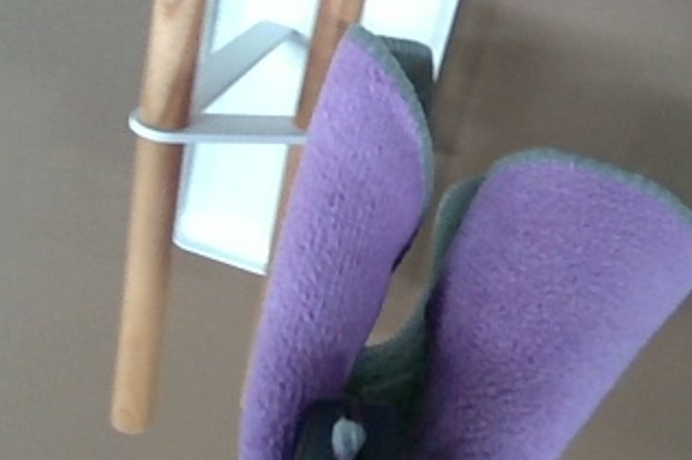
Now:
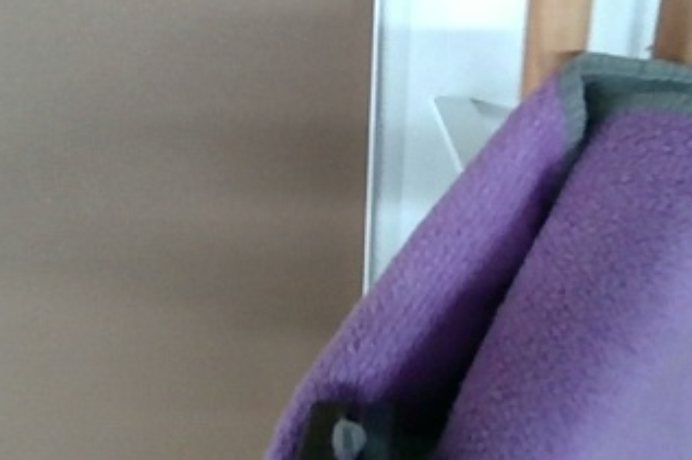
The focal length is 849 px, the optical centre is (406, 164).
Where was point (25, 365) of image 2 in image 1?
out of view
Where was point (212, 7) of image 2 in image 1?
out of view
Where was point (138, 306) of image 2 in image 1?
[6, 133]
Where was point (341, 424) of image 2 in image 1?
on the gripper
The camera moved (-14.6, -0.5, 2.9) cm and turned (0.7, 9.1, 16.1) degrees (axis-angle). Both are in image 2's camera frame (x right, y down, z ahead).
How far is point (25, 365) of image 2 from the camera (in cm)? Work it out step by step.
Same point in image 1: out of view, so can't triangulate
Estimated depth: about 36.3 cm
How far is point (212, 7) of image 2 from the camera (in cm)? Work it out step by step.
Same point in image 1: out of view, so can't triangulate
Estimated depth: about 31.2 cm
